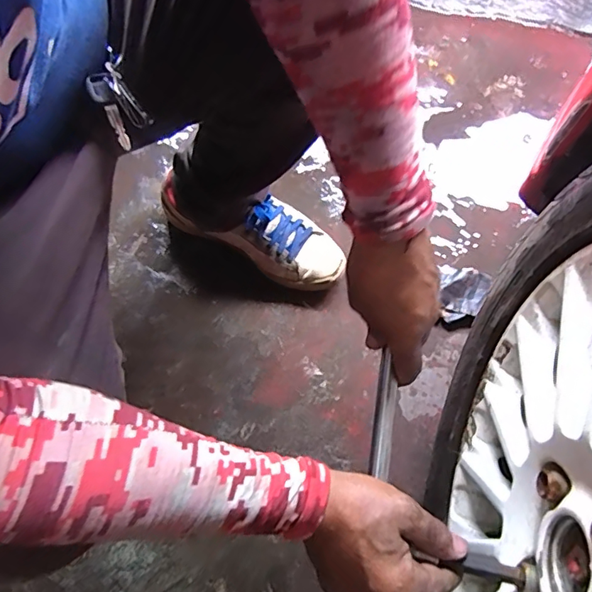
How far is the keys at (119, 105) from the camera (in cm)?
36.8
